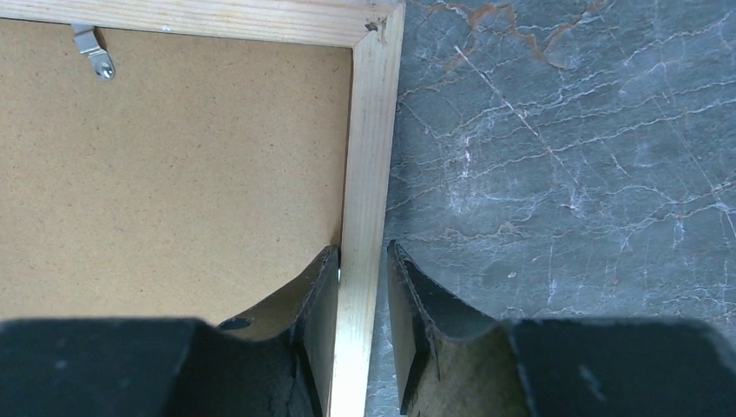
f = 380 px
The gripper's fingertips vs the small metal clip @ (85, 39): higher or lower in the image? lower
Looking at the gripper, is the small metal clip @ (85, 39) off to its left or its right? left
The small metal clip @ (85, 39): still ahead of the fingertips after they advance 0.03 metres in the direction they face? yes
